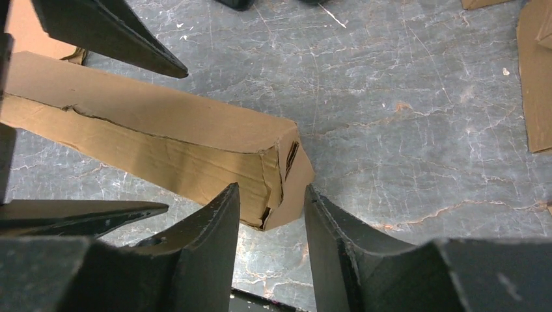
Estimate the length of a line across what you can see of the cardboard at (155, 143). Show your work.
True span ≈ 6.6 cm
Endpoints: (146, 180), (170, 89)
Span in the image = √((170 − 146)² + (180 − 89)²) = 94 px
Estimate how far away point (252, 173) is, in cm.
16.8
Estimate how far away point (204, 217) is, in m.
0.097
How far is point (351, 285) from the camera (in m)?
0.058
